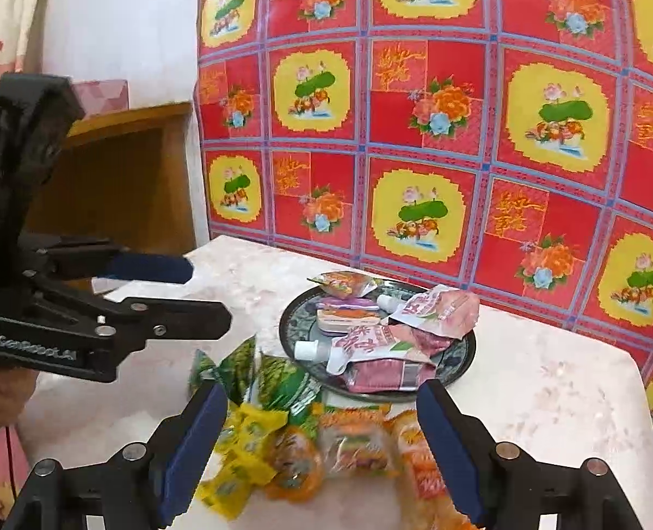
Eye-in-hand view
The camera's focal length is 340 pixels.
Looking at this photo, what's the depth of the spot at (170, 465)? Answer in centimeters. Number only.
6.3
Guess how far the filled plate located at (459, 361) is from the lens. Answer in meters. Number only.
0.254
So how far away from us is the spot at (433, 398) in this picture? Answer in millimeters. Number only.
96
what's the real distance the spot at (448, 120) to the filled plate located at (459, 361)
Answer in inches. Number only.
9.8
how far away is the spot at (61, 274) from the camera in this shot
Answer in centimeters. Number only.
14.9
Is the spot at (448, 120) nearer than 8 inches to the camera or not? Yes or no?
No.
